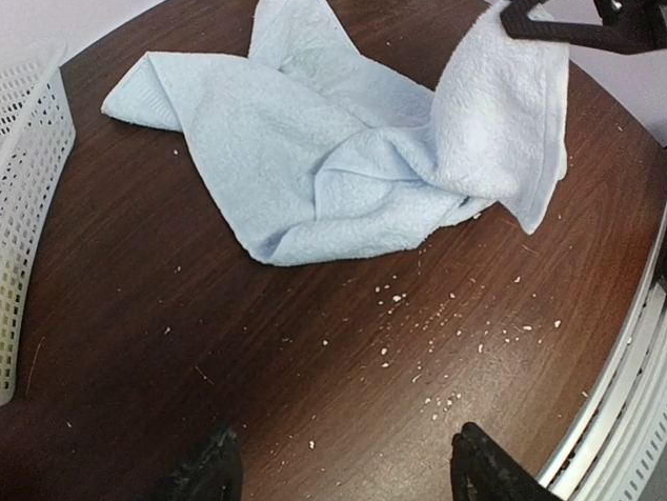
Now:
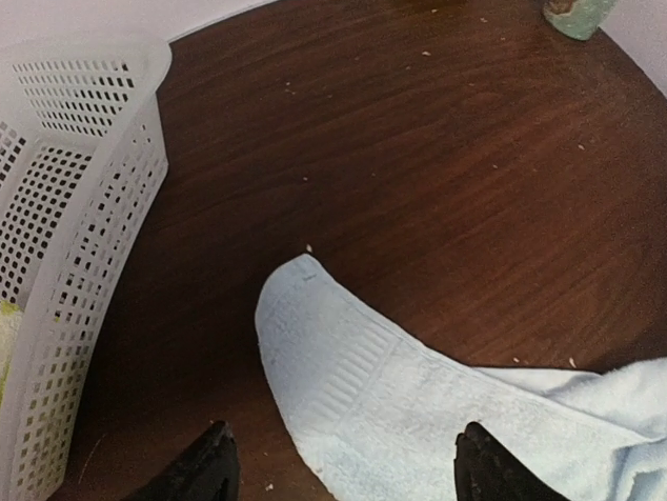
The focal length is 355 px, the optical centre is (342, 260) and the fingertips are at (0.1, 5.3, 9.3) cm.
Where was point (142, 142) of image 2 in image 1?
[52, 109]
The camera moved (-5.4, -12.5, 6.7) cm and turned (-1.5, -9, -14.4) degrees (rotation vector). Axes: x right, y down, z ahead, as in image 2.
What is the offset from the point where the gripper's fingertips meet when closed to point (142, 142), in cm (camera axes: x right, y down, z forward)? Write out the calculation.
In image 1: (52, 109)
Lens distortion: too large to triangulate
Estimated depth ≈ 18.6 cm
Right of the camera ≈ -12.2 cm
Down from the camera ≈ -7.2 cm
Offset = (right, down, depth) - fingertips = (-12.2, -7.2, 18.6) - (0.1, 5.3, 9.3) = (-12.3, -12.5, 9.3) cm
Between the fingers? no
